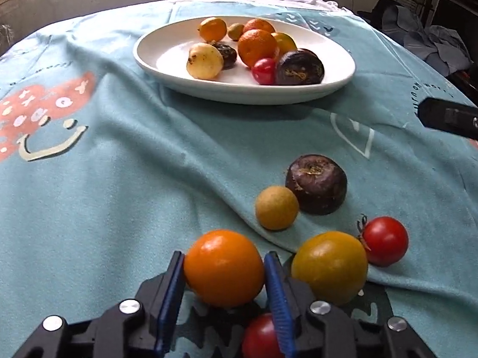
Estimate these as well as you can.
Is the dark wrinkled fruit at x=315, y=179 neither right of the centre nor in the exact middle of the photo? Answer in JSON. -> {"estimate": "no"}
Suppose the dark wrinkled fruit at x=315, y=179 and the orange fruit at x=222, y=266 traded spots. Would the dark wrinkled fruit at x=315, y=179 then be farther from the camera than the orange fruit at x=222, y=266? Answer in JSON. -> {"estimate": "no"}
Suppose each object is pasted where the other one was. Is the dark wrinkled fruit at x=315, y=179 now to the left or right of the orange fruit at x=222, y=266? Answer in JSON. -> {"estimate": "left"}
Splitting the photo down the middle, which half would be wrong to throw away if the part of the white oval plate at x=160, y=52 is needed, left or right? Answer in JSON. -> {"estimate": "left"}
